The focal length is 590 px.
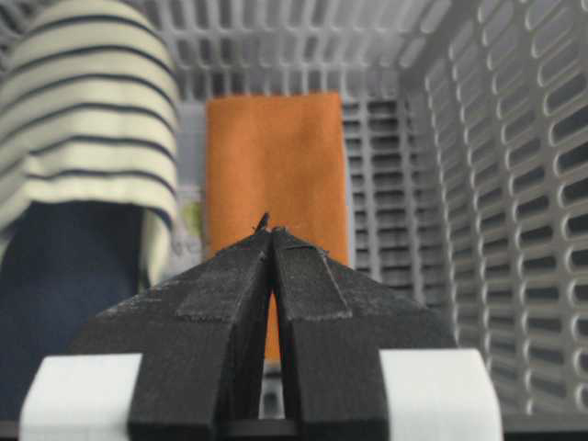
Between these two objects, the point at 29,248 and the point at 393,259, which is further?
the point at 393,259

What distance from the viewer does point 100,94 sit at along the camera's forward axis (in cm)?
31.0

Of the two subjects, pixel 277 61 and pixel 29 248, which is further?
pixel 277 61

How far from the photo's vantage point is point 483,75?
0.344m

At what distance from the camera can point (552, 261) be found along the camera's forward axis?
288 millimetres

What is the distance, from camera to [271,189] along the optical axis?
0.332 meters

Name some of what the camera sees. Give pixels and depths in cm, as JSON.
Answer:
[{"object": "cloth", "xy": [275, 156], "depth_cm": 33.6}]

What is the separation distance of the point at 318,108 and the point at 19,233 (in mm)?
173

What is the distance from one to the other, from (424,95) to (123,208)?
24.1 centimetres

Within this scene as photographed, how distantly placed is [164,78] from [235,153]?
0.211 ft

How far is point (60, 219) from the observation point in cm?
29.2

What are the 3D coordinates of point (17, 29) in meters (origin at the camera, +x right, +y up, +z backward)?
(-0.160, 0.112, -0.350)

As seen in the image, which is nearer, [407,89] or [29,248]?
[29,248]

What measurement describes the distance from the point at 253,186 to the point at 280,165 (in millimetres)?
20

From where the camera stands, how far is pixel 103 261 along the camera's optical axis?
0.951 feet

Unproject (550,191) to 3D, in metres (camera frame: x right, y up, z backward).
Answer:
(0.129, 0.012, -0.282)

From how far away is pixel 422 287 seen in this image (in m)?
0.409

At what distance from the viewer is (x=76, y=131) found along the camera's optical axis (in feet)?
0.983
